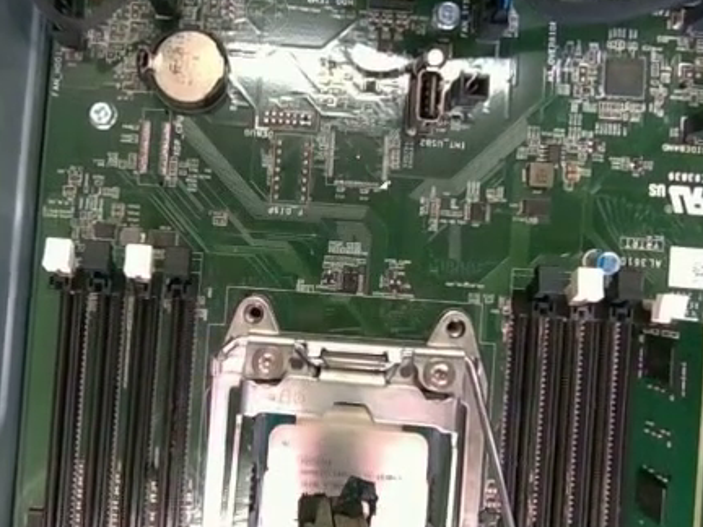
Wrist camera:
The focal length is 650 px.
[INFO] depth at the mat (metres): not in view
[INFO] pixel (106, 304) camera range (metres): 0.171
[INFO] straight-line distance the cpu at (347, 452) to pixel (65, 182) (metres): 0.108
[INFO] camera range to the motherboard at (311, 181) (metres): 0.182
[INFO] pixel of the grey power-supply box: not visible
